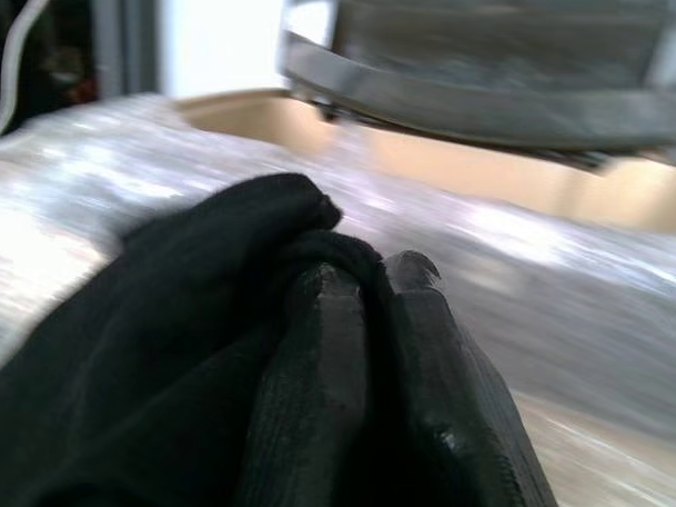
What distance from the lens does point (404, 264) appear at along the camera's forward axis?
0.091 meters

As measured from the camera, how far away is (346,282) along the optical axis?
0.266 feet

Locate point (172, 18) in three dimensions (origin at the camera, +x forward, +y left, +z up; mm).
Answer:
(801, 300, 426)

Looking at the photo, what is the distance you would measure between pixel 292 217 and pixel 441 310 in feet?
0.139

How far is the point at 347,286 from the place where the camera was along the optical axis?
0.260 feet

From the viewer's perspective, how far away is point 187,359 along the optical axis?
83mm

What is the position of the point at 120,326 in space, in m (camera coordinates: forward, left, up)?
(0.085, 0.041, -0.014)

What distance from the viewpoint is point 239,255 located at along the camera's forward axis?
9.1 centimetres

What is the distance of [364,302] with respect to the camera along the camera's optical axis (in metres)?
0.077

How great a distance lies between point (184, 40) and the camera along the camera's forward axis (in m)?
0.801

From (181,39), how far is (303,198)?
2.756 ft

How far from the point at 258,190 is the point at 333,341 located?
0.172ft

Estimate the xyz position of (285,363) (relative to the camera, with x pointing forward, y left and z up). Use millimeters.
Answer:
(63, 7, -15)

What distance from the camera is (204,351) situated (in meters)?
0.085

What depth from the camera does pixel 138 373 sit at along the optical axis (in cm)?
7.9
